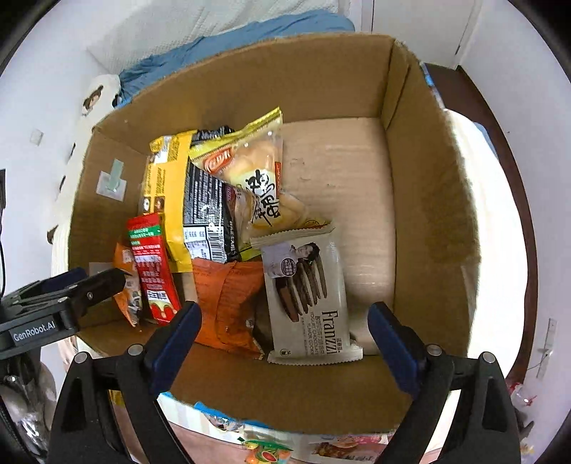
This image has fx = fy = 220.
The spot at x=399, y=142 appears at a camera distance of 150 mm.
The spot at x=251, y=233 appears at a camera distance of 184 mm.
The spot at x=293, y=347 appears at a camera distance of 156 mm.
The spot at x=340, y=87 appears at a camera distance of 152 mm.
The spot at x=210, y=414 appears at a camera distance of 89 mm.
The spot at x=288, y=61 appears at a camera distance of 128 mm.
